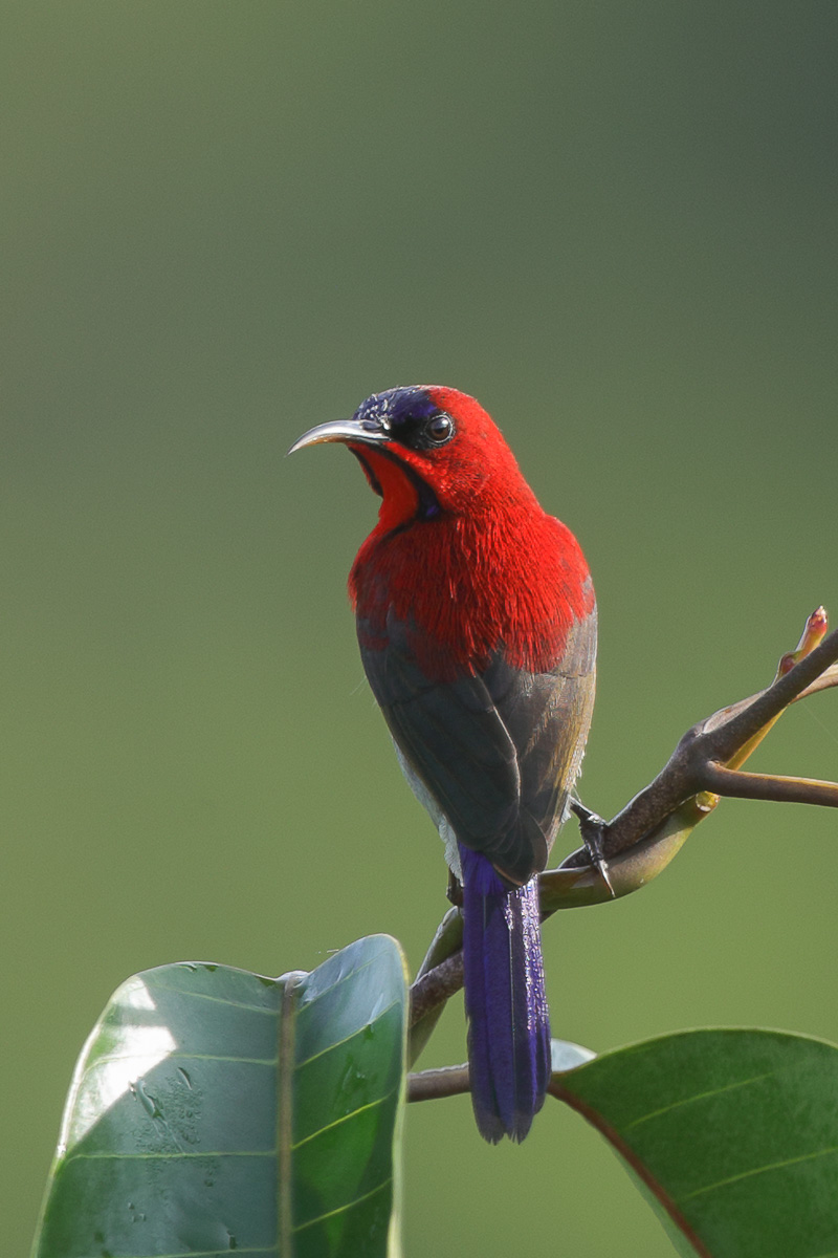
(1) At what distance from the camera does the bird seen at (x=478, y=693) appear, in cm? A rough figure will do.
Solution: Roughly 28 centimetres.
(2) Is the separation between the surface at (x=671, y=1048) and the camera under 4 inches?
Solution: nope
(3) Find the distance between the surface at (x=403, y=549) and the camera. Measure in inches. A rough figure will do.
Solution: Approximately 11 inches.
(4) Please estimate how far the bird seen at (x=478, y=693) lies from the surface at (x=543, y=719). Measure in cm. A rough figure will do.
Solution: 1 centimetre or so.
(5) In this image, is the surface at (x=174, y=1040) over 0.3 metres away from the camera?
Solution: nope
